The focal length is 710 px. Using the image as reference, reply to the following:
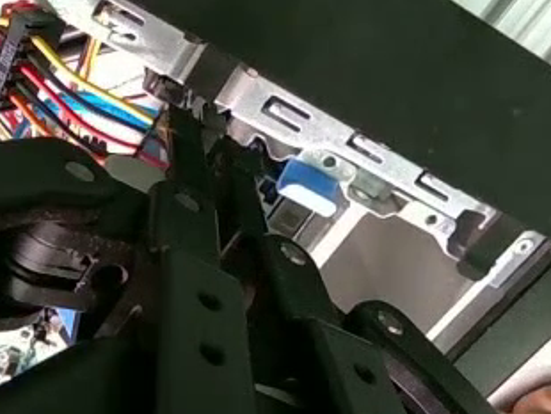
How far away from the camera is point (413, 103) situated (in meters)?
0.18

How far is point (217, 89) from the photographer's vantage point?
0.570 feet

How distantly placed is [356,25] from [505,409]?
38.2cm

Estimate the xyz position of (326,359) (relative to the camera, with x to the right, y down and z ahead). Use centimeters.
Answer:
(0.7, 2.1, 9.7)

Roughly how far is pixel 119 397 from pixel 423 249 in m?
0.21

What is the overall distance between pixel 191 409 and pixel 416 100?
0.12 metres

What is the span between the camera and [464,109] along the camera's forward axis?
181mm

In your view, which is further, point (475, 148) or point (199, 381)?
point (475, 148)

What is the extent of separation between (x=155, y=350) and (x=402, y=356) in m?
0.05

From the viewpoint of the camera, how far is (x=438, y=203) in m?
0.20

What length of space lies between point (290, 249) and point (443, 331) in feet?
0.34

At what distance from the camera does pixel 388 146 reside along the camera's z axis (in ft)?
0.60

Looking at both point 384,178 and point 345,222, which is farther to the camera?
point 345,222

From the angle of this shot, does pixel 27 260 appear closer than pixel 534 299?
Yes

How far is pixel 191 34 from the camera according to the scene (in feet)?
0.53

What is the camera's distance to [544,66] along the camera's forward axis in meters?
0.18

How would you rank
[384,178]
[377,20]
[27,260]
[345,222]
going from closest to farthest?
[27,260], [377,20], [384,178], [345,222]

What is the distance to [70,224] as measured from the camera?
107 millimetres

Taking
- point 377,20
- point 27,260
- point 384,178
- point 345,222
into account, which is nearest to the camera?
point 27,260

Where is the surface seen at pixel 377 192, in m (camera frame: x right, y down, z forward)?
(0.029, -0.004, 0.212)

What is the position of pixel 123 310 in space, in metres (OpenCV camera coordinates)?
(-0.023, 0.016, 0.105)

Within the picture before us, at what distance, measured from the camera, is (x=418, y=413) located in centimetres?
11.6

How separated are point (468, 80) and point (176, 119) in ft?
0.23
